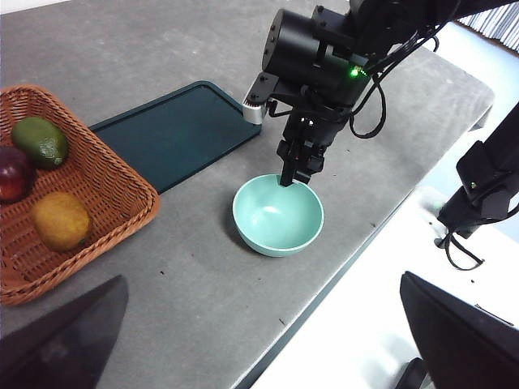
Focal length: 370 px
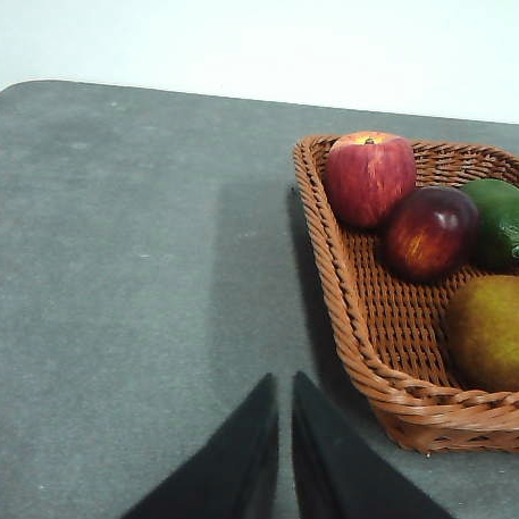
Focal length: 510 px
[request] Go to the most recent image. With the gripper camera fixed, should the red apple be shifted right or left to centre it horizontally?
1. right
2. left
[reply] 2
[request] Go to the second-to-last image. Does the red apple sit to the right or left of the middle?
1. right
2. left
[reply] 2
